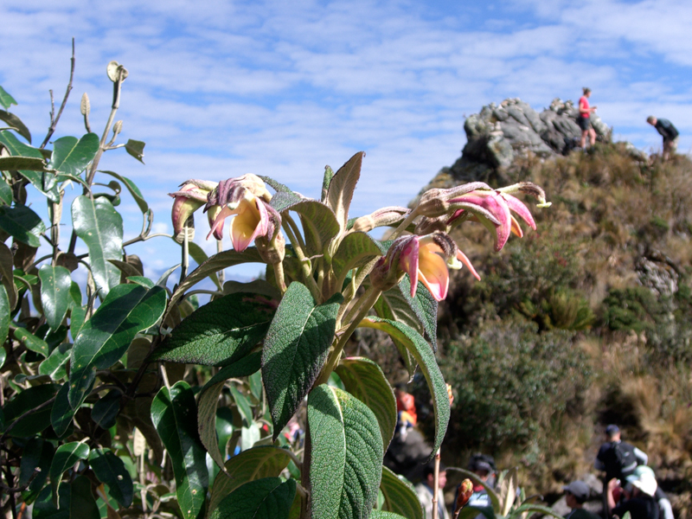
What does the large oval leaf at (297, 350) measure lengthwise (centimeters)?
9.2 centimeters
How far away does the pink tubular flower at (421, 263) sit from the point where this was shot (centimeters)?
44.4 centimeters
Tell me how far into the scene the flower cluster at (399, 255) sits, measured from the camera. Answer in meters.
0.435 meters
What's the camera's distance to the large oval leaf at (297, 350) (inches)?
17.6 inches
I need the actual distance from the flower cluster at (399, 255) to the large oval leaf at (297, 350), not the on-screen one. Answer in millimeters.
83 millimeters
